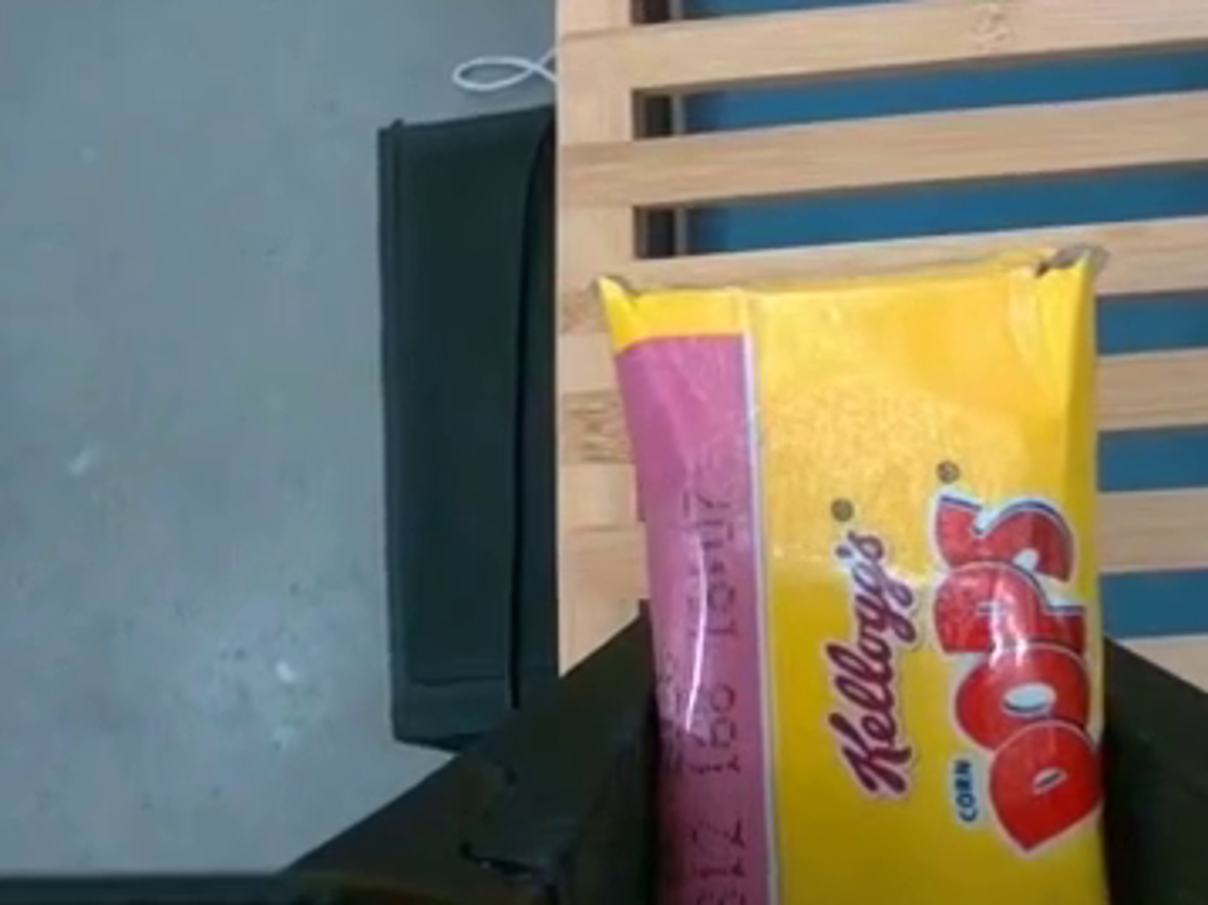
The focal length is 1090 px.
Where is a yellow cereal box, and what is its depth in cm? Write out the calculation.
Position in the image: (856, 405)
Edges: (660, 681), (1099, 651)
Apparent size = √((1099 − 660)² + (681 − 651)²) = 440 px
Real size ≈ 3.3 cm
Distance = focal length × real size ÷ apparent size = 1090 × 3.3 ÷ 440 = 8.2 cm
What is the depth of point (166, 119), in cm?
142.0
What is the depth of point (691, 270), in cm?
22.4
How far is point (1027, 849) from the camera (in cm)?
7.9
